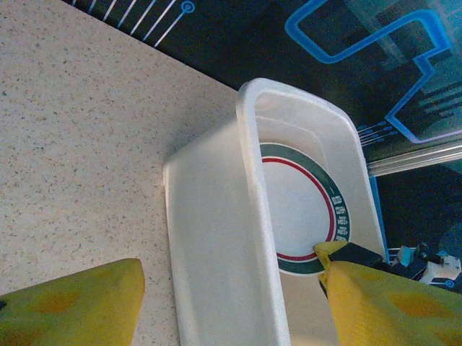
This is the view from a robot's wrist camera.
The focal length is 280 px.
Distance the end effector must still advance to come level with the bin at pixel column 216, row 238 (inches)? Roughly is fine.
6 in.

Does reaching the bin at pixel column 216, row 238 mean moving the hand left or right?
Left.

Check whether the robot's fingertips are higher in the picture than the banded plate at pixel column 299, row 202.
No.

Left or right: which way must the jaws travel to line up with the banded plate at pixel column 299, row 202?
Right.

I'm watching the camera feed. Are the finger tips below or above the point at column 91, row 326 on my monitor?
Above.

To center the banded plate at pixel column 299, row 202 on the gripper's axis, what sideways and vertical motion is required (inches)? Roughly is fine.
Right by 3 in and down by 5 in.

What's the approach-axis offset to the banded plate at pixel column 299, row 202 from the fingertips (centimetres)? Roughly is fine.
24 cm.

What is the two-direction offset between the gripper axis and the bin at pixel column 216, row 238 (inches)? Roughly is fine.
Left by 1 in and down by 4 in.

